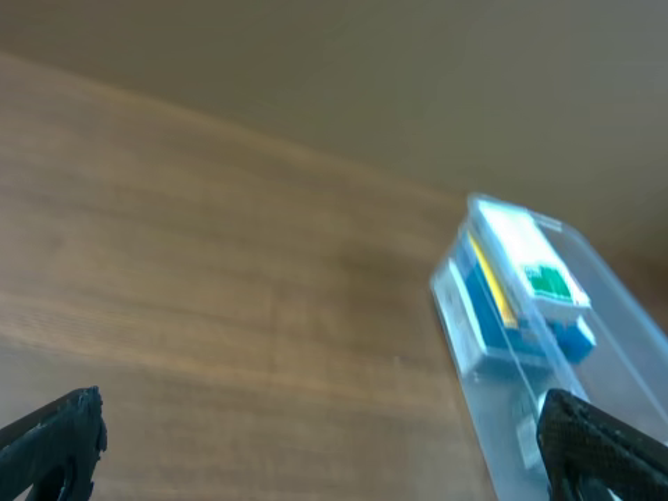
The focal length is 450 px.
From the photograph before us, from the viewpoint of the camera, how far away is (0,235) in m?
0.307

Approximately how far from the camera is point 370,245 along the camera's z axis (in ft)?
1.576

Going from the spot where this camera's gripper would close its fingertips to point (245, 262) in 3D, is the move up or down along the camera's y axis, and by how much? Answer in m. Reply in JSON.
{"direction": "up", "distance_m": 0.024}

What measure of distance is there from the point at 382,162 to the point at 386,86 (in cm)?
10.4

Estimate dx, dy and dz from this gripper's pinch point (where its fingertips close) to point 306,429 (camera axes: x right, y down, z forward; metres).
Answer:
(-0.014, 0.079, 0.190)

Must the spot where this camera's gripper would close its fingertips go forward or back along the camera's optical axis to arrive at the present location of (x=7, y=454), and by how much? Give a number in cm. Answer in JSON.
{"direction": "back", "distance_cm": 2.9}

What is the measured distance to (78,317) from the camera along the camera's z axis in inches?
11.12

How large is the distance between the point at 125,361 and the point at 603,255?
27.84 inches

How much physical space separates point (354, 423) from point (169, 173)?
0.296 m

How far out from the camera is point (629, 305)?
14.98 inches

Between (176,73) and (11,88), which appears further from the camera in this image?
(176,73)

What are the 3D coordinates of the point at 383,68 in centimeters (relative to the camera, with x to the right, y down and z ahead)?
(5.9, -21.9, 54.7)

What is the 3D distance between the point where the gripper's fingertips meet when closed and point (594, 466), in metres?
0.051

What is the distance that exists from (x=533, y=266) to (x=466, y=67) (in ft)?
1.035

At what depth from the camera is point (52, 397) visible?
239mm

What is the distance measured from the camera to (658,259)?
0.782 m

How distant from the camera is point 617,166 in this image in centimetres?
65.8

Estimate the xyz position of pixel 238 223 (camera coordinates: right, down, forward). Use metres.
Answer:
(-0.090, -0.025, 0.423)

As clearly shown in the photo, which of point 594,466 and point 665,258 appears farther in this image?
point 665,258

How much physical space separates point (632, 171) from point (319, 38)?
1.624 feet

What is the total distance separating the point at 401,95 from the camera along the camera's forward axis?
56.8 cm

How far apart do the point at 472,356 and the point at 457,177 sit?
0.349m

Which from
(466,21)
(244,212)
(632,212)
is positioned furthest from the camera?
(632,212)

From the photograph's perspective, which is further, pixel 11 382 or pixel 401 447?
pixel 401 447

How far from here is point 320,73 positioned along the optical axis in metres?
0.544

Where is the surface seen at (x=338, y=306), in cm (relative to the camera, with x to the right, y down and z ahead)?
(0.4, 4.8, 38.6)

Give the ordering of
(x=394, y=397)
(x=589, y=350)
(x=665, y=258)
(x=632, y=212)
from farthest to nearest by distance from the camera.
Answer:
(x=665, y=258)
(x=632, y=212)
(x=589, y=350)
(x=394, y=397)
